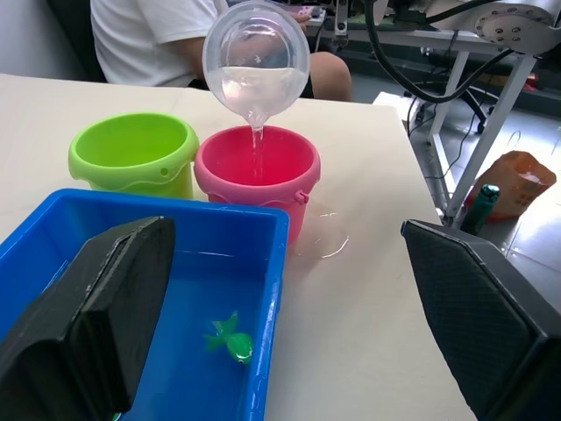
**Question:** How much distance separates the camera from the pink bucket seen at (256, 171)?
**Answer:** roughly 0.365 m

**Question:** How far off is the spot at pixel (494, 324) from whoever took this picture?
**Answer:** roughly 0.061 m

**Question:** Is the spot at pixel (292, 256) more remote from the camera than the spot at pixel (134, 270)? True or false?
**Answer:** true

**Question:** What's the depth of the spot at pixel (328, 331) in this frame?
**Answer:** roughly 0.282 m

